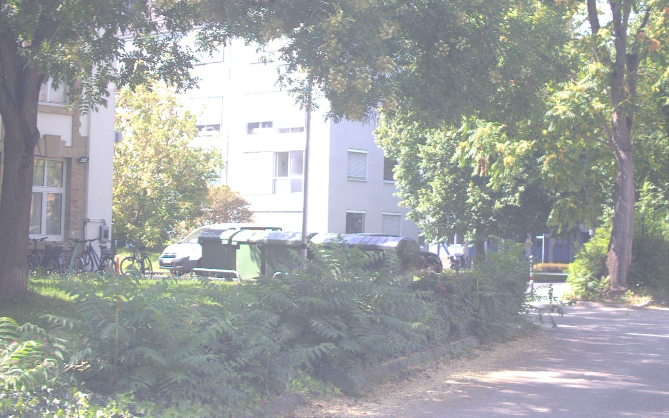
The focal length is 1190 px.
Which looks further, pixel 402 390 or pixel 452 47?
pixel 452 47

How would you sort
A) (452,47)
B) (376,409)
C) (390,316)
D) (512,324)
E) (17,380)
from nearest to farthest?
(17,380) < (376,409) < (390,316) < (452,47) < (512,324)

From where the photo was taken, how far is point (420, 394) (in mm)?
11071

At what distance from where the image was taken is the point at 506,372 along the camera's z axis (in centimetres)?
1341

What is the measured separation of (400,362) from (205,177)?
3719 cm

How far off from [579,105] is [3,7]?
16.3 meters

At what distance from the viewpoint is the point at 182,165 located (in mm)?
48872

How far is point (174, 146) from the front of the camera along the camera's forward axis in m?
48.9

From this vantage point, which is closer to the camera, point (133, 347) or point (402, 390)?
point (133, 347)

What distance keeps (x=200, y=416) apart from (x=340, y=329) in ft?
8.49

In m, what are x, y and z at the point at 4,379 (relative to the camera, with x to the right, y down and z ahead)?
(-2.05, 1.09, 7.48)

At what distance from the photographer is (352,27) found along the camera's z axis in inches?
437

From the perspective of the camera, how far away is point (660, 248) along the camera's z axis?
3135 centimetres

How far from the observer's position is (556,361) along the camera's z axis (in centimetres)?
1503

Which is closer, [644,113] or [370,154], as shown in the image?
[644,113]

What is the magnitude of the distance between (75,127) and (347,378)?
76.8 ft

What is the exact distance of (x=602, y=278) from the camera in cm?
2818

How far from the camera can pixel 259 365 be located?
889cm

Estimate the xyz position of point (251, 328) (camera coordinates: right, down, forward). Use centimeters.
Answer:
(-61, 93, 900)

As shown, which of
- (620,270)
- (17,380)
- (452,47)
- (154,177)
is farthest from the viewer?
(154,177)

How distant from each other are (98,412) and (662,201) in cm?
3165

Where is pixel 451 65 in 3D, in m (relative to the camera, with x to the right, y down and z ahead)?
(1.38, -1.60, 13.85)

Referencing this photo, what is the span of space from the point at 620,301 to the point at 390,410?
1829cm
